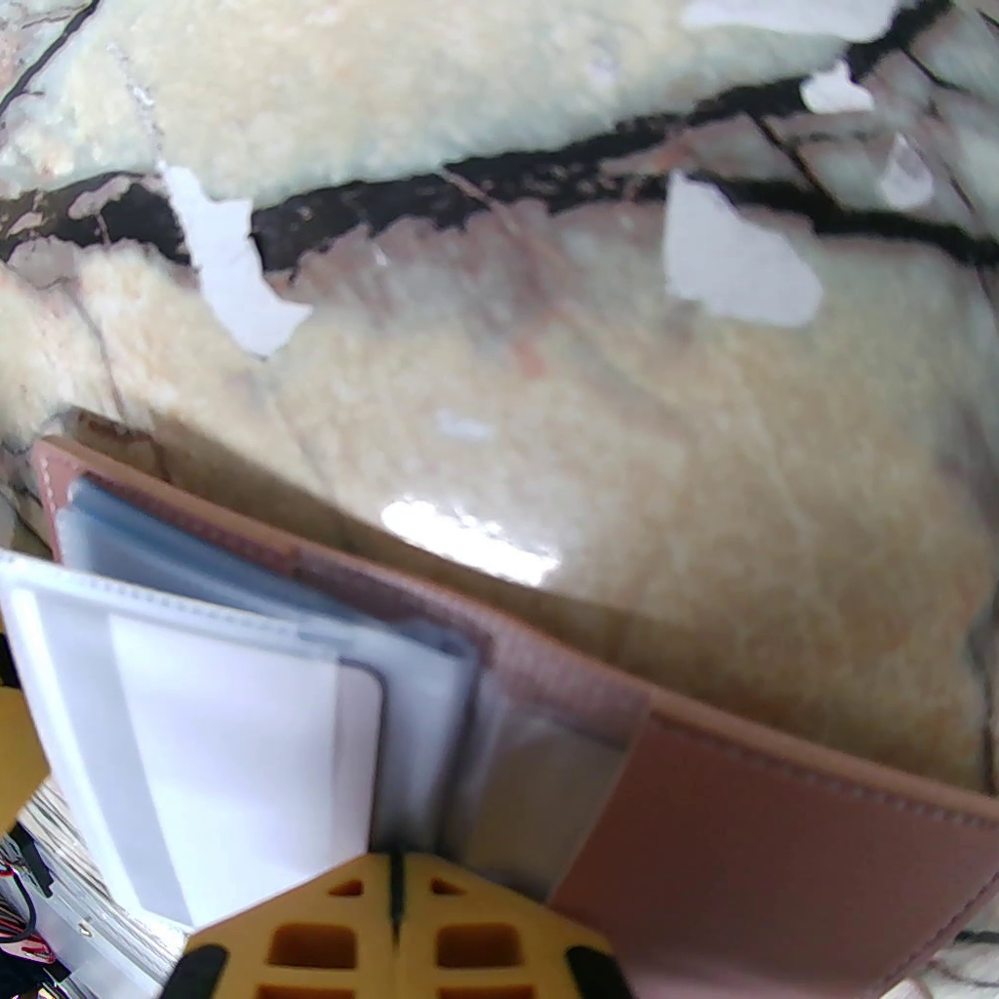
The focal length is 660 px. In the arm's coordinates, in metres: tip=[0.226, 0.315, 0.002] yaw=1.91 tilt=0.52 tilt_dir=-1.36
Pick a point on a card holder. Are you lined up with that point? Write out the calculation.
Card holder: at (711, 872)
Going straight down, the gripper lands at: (419, 825)
Offset right in the image ≈ 0.041 m
Offset up in the image ≈ 0.020 m (measured in the arm's xy plane; from this camera angle, the point appears below the landing spot)
Image right, in the arm's axes = (cos(yaw), sin(yaw)) = (cos(1.91), sin(1.91)) = (-0.333, 0.943)
Image up, in the arm's axes = (-sin(yaw), cos(yaw)) = (-0.943, -0.333)
Move = offset right · image right + offset up · image up = 0.041 · (-0.333, 0.943) + 0.020 · (-0.943, -0.333) = (-0.033, 0.032) m
Goal = tip + move = (0.226, 0.315) + (-0.033, 0.032) = (0.193, 0.347) m
Length of the move = √((-0.033)² + 0.032²) = 0.046 m
Lined up (within 0.02 m)? 0.046 ≥ 0.02, so no
